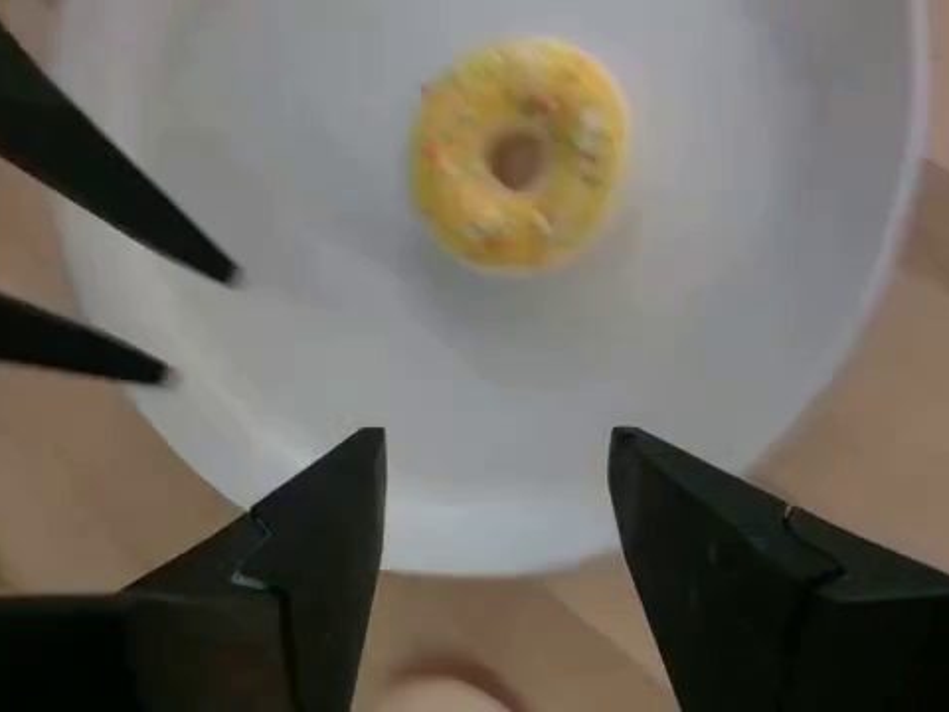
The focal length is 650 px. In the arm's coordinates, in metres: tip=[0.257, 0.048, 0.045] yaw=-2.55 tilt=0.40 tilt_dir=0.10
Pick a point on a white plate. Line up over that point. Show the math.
White plate: pixel (683, 339)
Going straight down, the gripper lands at: (569, 396)
Error right in the picture ≈ 0.025 m
Error up in the picture ≈ 0.016 m
Picture right, in the arm's axes = (cos(yaw), sin(yaw)) = (cos(-2.55), sin(-2.55)) = (-0.830, -0.558)
Picture up, in the arm's axes = (-sin(yaw), cos(yaw)) = (0.558, -0.830)
Move = error right · picture right + error up · picture up = 0.025 · (-0.830, -0.558) + 0.016 · (0.558, -0.830) = (-0.012, -0.027) m
Target = tip + move = (0.257, 0.048) + (-0.012, -0.027) = (0.245, 0.021) m
Distance to move = √((-0.012)² + (-0.027)²) = 0.030 m
Already lined up (within 0.02 m)? 0.030 ≥ 0.02, so no
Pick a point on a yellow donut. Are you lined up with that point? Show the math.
Yellow donut: pixel (520, 131)
Going straight down, the gripper lands at: (569, 396)
Error right in the picture ≈ -0.010 m
Error up in the picture ≈ 0.061 m
Picture right, in the arm's axes = (cos(yaw), sin(yaw)) = (cos(-2.55), sin(-2.55)) = (-0.830, -0.558)
Picture up, in the arm's axes = (-sin(yaw), cos(yaw)) = (0.558, -0.830)
Move = error right · picture right + error up · picture up = -0.010 · (-0.830, -0.558) + 0.061 · (0.558, -0.830) = (0.042, -0.045) m
Target = tip + move = (0.257, 0.048) + (0.042, -0.045) = (0.299, 0.003) m
Distance to move = √(0.042² + (-0.045)²) = 0.062 m
Lined up (within 0.02 m)? 0.062 ≥ 0.02, so no
